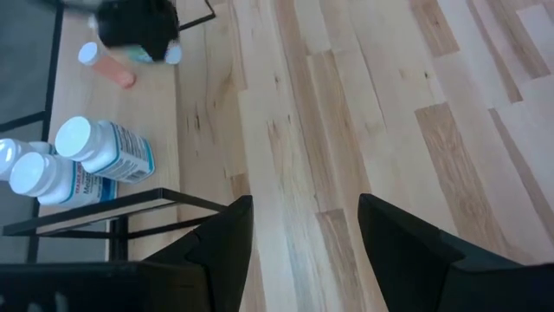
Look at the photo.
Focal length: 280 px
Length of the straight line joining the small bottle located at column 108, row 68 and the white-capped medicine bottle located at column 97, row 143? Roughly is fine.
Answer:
13 cm
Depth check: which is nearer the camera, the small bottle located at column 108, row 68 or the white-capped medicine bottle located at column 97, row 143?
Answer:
The white-capped medicine bottle
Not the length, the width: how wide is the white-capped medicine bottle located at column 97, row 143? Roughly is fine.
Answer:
5 cm
